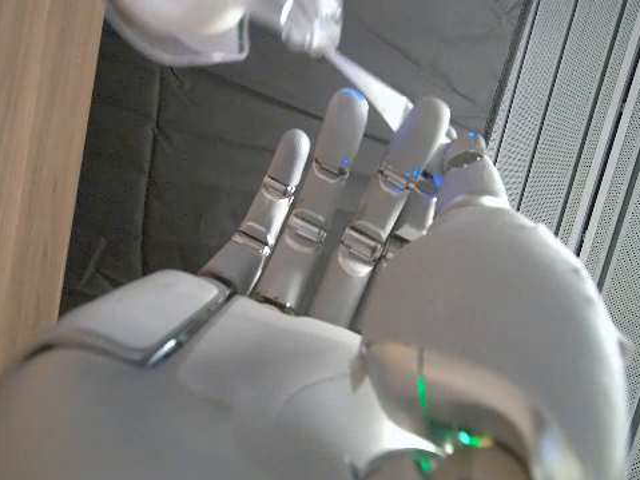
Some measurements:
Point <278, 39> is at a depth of 22.9 in.
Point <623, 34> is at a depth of 44.5 in.
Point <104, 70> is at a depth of 20.1 in.
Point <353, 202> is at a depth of 27.3 in.
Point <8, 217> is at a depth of 12.6 in.
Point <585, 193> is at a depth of 44.9 in.
